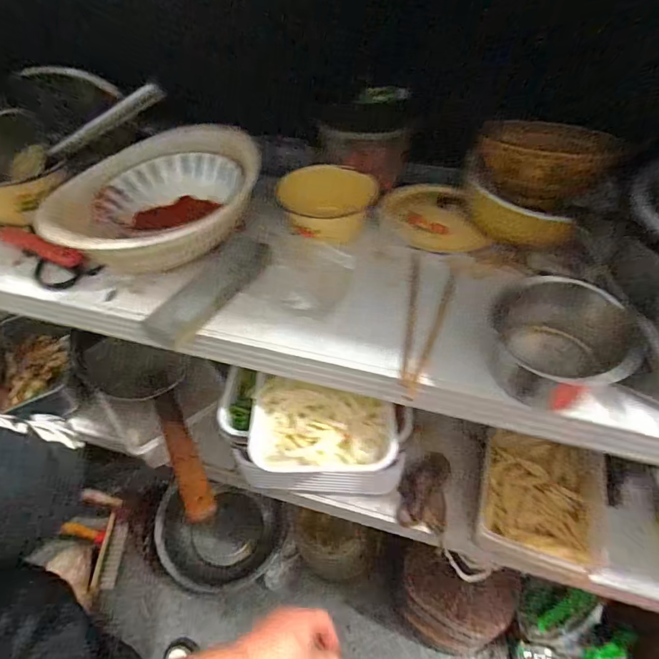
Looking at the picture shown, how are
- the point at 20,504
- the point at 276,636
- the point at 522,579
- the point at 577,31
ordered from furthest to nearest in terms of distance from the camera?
the point at 522,579, the point at 577,31, the point at 276,636, the point at 20,504

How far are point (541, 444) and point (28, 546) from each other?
31.30 inches

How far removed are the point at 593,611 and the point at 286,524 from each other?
0.78m

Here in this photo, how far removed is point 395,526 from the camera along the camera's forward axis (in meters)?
0.79

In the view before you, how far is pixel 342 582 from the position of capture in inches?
48.03

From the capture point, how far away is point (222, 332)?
551mm

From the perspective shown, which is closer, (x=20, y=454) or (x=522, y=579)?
(x=20, y=454)

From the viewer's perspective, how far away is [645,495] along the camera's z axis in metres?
0.77

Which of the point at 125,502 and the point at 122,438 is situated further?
the point at 125,502

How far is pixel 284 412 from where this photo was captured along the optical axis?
0.66m

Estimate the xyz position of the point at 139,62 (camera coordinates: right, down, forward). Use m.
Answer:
(-0.458, -0.644, 1.073)

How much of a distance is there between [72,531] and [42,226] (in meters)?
1.10

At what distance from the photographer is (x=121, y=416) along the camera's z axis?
0.92 metres

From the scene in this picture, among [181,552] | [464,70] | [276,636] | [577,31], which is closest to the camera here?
[276,636]

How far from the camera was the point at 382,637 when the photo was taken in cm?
116.5

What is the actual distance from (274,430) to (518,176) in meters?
0.49

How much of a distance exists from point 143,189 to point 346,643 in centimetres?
118.9

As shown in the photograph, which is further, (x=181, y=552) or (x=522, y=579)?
(x=181, y=552)

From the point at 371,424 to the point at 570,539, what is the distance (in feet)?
1.27

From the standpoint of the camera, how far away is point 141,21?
0.97m

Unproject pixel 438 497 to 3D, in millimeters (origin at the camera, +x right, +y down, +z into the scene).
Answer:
(190, 292, 775)

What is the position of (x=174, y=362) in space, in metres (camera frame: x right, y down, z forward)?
(-0.331, 0.069, 0.947)

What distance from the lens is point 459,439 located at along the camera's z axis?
858 mm
